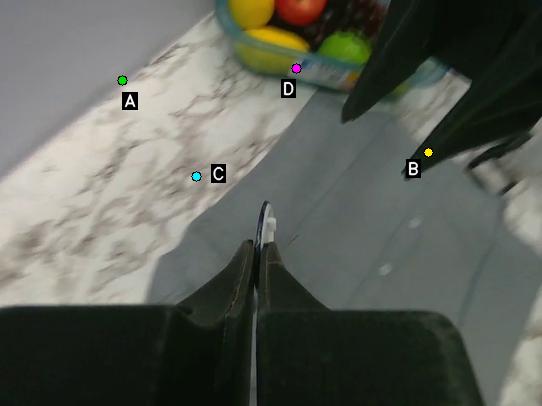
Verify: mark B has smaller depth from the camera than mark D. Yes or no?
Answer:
yes
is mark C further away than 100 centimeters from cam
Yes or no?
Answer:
no
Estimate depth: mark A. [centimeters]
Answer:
47.2
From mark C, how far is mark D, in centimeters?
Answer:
21.8
